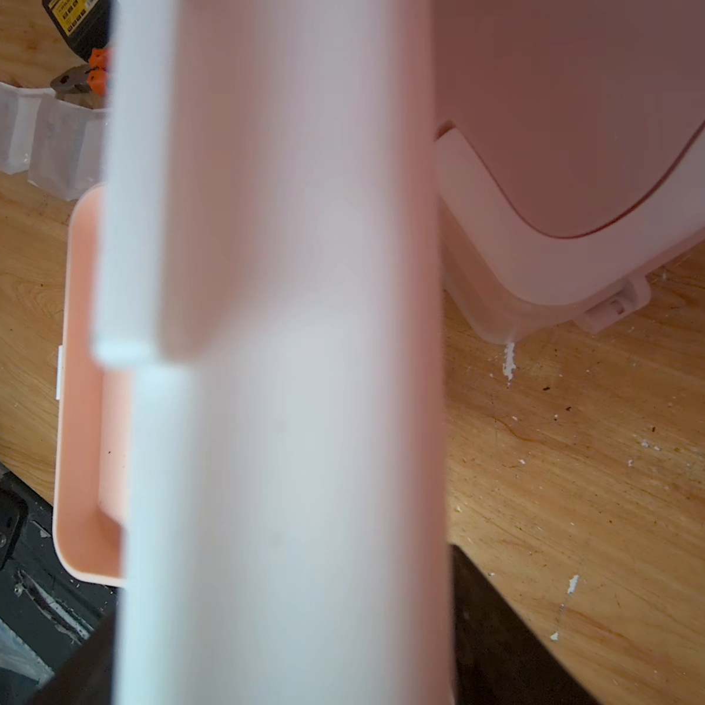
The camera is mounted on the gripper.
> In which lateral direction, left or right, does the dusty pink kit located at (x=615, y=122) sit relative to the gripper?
right
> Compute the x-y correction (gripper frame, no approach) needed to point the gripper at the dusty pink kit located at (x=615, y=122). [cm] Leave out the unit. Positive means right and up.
10.5, 9.1
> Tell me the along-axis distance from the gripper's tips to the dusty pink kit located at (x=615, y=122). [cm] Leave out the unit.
9.5
